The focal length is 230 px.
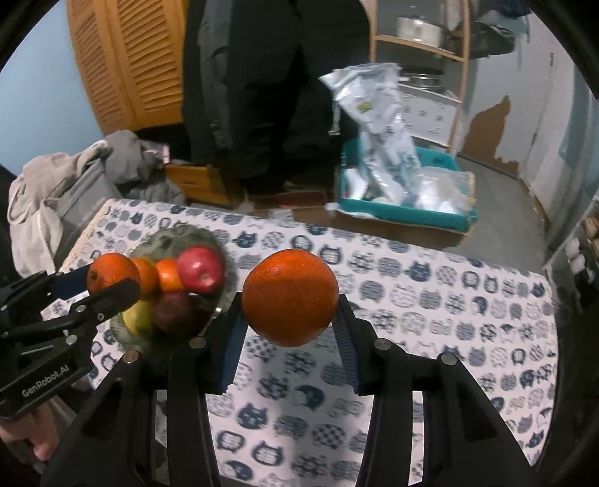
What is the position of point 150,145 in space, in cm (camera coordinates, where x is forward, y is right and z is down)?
(84.0, -62.5, -43.5)

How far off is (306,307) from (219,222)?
369 mm

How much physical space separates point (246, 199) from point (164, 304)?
77.3cm

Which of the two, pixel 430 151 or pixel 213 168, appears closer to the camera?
pixel 430 151

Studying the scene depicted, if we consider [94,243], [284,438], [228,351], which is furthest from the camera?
[94,243]

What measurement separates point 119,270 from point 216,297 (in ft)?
0.67

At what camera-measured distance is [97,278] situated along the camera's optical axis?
115 mm

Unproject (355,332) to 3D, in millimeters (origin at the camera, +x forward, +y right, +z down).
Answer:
(81, 25, 34)

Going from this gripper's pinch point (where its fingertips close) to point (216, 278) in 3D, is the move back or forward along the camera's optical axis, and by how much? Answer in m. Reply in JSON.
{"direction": "forward", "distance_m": 0.175}

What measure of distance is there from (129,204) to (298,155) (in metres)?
0.49

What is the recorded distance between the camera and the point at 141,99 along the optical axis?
62.9 centimetres

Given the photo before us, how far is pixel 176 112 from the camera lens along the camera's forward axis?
0.65 meters

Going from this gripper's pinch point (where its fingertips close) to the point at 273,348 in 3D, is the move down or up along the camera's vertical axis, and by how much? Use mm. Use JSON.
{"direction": "down", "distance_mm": 100}

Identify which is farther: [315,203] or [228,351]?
[315,203]

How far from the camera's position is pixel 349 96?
39.6 centimetres

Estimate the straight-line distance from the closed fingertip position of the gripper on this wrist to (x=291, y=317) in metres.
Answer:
0.04

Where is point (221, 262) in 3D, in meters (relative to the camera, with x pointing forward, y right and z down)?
(0.314, -0.095, 0.028)

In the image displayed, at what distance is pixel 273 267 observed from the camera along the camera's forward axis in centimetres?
10.0

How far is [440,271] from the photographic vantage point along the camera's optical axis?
32.1 cm

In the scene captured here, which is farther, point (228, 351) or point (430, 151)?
point (430, 151)

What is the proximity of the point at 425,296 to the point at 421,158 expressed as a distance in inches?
18.45

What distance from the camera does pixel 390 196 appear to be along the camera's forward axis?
0.50m

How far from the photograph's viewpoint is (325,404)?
23.7 cm

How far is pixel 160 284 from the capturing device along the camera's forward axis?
1.017 ft

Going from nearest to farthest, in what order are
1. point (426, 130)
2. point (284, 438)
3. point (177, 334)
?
point (284, 438)
point (177, 334)
point (426, 130)

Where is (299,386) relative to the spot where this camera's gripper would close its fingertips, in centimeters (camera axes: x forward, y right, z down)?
(12.3, 1.1, 14.6)

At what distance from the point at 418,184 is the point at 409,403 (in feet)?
1.76
